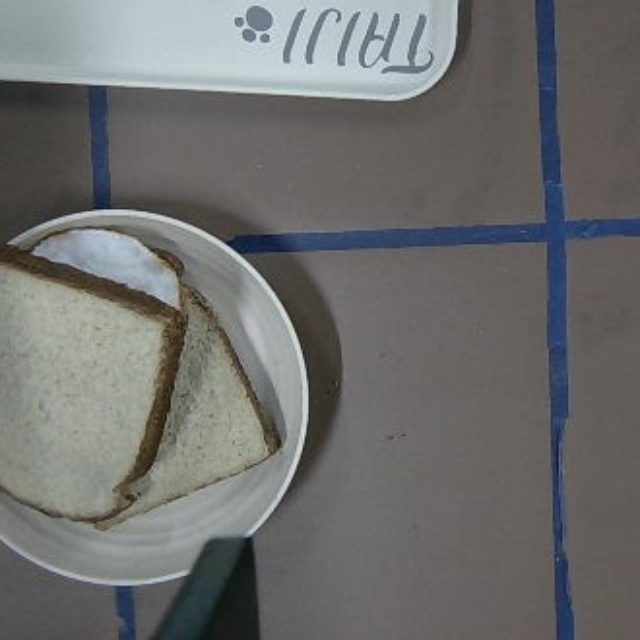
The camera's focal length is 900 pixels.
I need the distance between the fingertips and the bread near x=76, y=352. Approx. 14.1 inches.
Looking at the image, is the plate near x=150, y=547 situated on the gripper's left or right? Left.
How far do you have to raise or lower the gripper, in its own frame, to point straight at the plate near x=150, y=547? Down by 6.0 inches.
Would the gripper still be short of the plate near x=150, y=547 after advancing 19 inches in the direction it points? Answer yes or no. No.
